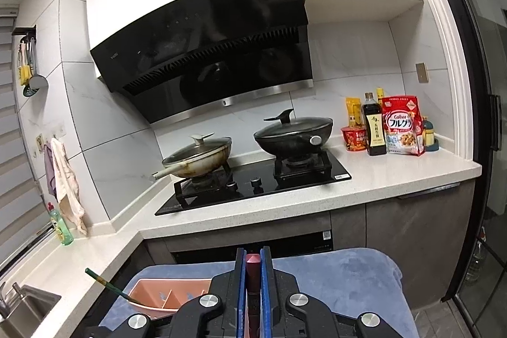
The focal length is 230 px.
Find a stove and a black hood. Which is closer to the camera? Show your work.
Stove: at (204, 188), depth ≈ 97.0 cm
Black hood: at (226, 43), depth ≈ 74.9 cm
Compare the depths: 74.9 < 97.0
Answer: black hood
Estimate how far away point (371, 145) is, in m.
0.859
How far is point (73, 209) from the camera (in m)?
0.735
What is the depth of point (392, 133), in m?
0.814
